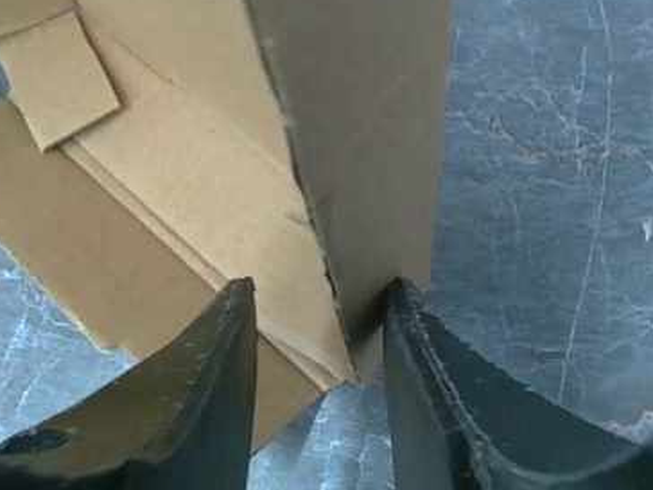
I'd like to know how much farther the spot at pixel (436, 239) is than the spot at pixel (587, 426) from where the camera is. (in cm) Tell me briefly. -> The spot at pixel (436, 239) sits 10.5 centimetres further back.
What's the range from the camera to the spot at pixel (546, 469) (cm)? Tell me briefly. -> About 6.6 centimetres from the camera.
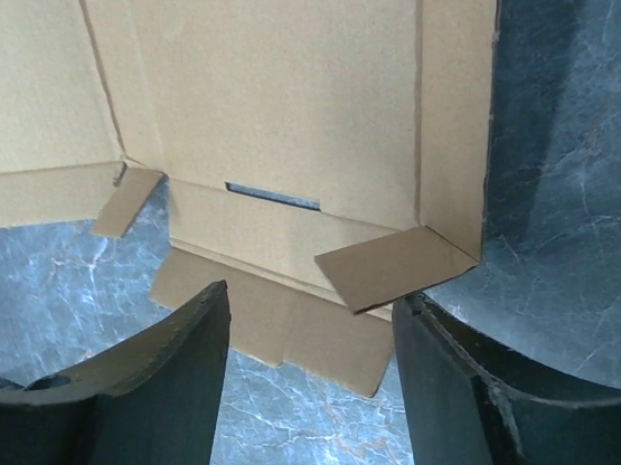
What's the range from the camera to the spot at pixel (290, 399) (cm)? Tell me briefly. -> About 21.3 centimetres from the camera.
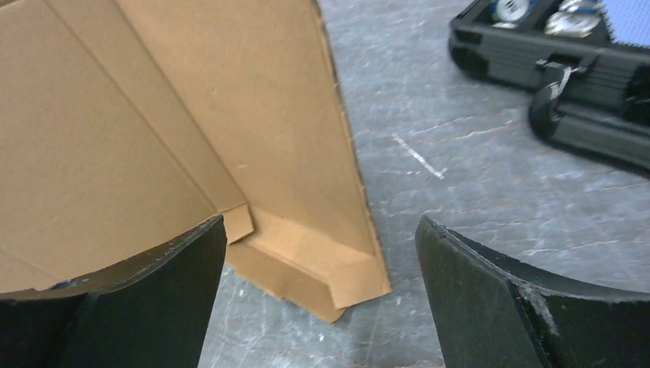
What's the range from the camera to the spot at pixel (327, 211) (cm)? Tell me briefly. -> About 22.6 centimetres from the camera.
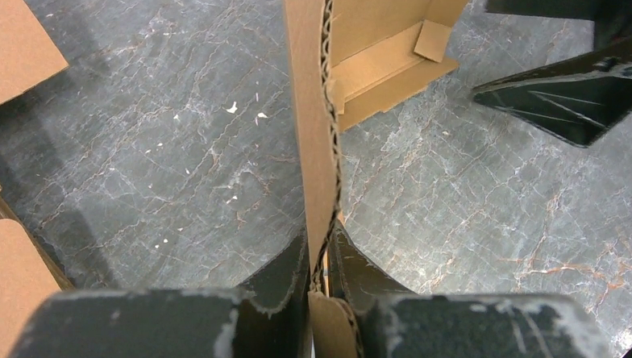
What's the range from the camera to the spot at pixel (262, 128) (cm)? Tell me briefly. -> About 29.1 centimetres from the camera.
